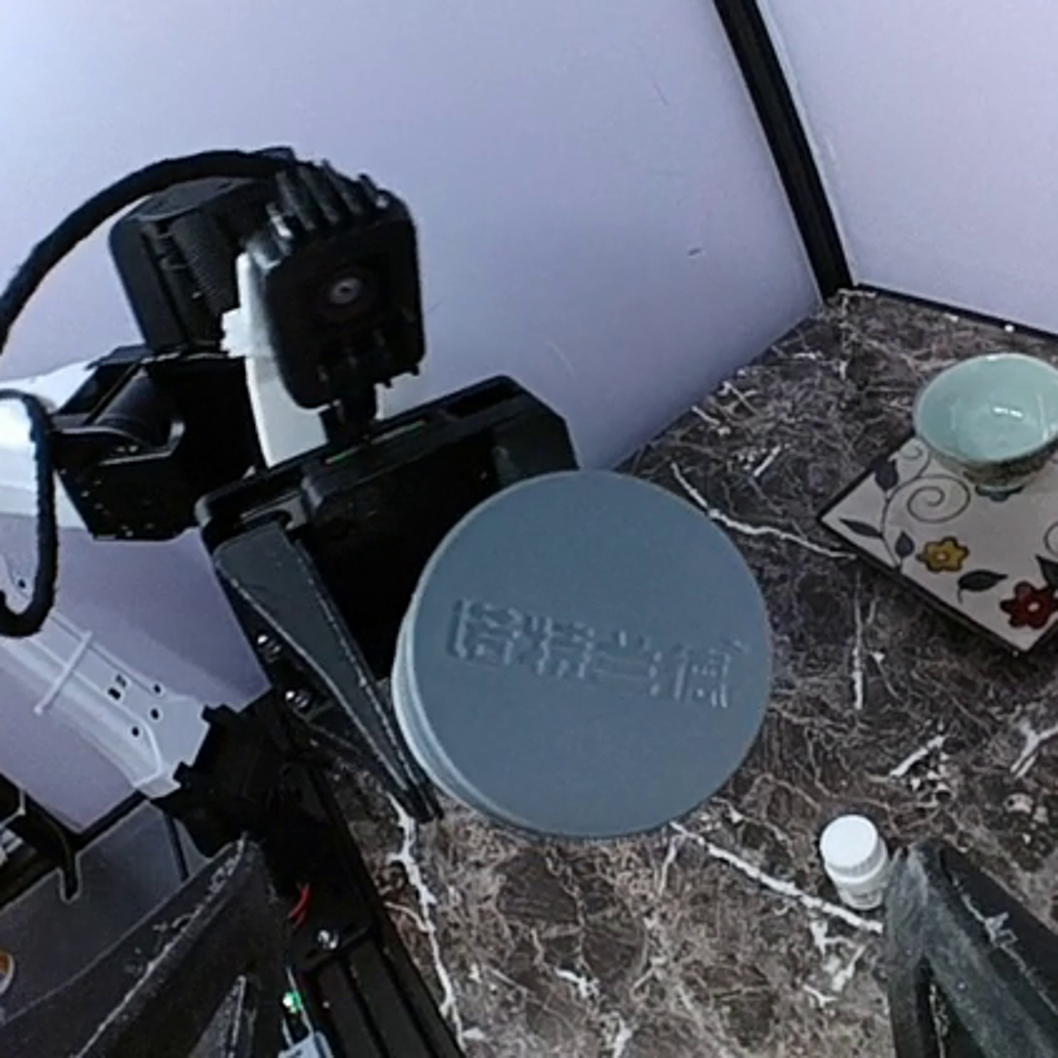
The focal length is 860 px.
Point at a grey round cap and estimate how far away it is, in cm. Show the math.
Pixel: (582, 658)
Opposite edges: (516, 825), (660, 488)
Apparent span = sqrt((660 - 516)^2 + (825 - 488)^2) = 366 px
True span: about 5.0 cm
Distance from the camera = focal length * true span / apparent span = 860 * 5.0 / 366 = 11.7 cm
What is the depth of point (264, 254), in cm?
16.1
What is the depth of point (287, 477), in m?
0.22
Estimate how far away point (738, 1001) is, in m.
0.39
